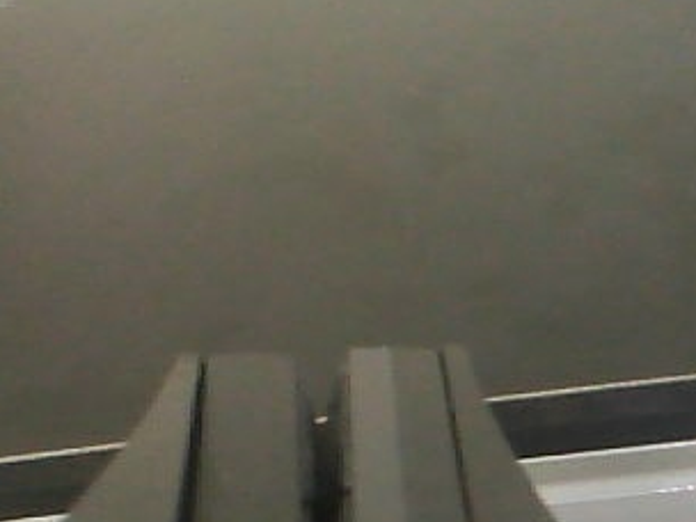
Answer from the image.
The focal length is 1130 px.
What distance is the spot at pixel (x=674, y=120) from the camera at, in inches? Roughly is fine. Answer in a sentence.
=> The camera is separated from the spot at pixel (x=674, y=120) by 14 inches.
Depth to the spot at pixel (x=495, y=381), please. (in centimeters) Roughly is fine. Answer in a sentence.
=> The distance from the camera to the spot at pixel (x=495, y=381) is 28 centimeters.
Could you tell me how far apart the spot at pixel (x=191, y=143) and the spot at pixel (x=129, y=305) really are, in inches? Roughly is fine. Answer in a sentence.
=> The segment joining the spot at pixel (x=191, y=143) and the spot at pixel (x=129, y=305) has a length of 3 inches.
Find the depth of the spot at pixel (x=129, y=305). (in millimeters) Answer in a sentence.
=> From the viewpoint of this photo, the spot at pixel (x=129, y=305) is 321 millimeters away.
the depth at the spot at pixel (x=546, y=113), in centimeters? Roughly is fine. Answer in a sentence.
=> Looking through the camera, the spot at pixel (x=546, y=113) is about 36 centimeters away.
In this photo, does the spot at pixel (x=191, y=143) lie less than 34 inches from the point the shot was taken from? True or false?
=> true
